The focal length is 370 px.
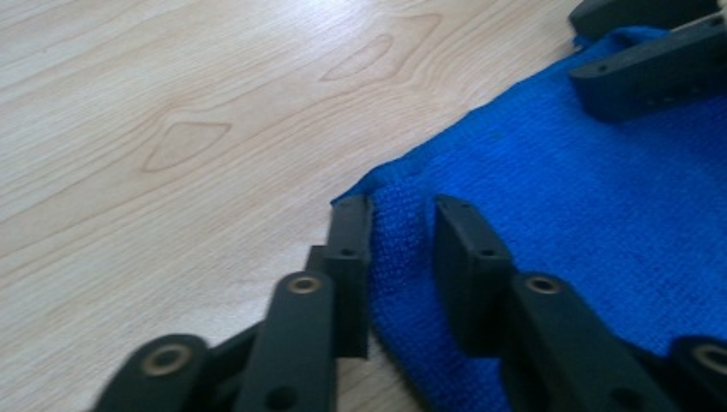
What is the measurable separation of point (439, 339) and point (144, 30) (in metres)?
0.16

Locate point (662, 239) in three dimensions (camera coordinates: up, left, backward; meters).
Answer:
(-0.009, -0.081, -0.100)

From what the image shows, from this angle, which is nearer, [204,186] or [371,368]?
[371,368]

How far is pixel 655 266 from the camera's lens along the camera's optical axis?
0.10m

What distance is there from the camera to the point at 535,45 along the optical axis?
15.3 cm

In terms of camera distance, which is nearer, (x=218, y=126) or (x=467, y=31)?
(x=218, y=126)

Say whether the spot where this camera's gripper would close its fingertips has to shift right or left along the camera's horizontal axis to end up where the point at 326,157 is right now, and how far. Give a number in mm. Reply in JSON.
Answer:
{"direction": "left", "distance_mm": 22}

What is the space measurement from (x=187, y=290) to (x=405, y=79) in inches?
4.10

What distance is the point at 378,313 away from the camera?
0.09m

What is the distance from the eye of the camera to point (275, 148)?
12.6 centimetres

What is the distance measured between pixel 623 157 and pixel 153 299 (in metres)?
0.15

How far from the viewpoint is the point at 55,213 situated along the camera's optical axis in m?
0.11

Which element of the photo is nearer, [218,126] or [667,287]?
[667,287]

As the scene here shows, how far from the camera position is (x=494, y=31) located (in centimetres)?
15.5

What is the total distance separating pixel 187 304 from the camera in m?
0.10

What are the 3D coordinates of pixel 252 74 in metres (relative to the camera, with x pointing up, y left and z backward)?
(0.049, 0.042, -0.139)

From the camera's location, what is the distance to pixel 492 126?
4.70 inches

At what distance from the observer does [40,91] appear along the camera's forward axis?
131mm

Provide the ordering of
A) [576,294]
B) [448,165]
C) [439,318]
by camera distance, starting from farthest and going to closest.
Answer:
[448,165], [439,318], [576,294]

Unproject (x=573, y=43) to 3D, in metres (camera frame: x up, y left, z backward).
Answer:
(0.067, -0.087, -0.154)

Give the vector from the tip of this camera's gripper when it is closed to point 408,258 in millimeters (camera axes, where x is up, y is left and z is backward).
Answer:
(-6, -2, 19)

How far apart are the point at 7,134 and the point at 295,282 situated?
4.89 inches

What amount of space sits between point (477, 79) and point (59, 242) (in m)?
0.15

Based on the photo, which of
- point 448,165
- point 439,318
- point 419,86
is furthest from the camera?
point 419,86

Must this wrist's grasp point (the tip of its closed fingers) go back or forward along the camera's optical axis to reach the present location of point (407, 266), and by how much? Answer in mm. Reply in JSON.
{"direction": "back", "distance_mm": 19}

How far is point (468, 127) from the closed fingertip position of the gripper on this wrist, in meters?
0.04

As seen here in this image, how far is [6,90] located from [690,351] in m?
0.20
